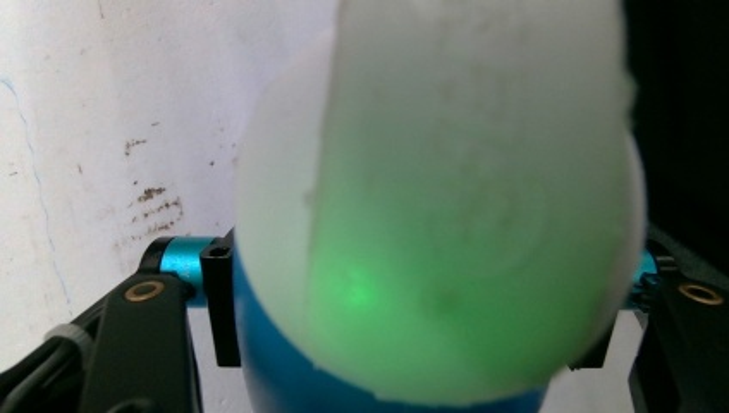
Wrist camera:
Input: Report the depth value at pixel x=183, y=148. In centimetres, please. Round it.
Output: 22 centimetres
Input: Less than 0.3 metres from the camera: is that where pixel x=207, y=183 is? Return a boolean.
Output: True
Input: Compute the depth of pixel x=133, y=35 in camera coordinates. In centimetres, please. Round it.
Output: 24 centimetres
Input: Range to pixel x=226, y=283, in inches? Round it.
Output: 3 inches
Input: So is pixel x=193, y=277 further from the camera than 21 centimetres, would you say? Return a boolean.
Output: False
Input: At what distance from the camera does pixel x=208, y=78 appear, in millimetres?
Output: 232 millimetres
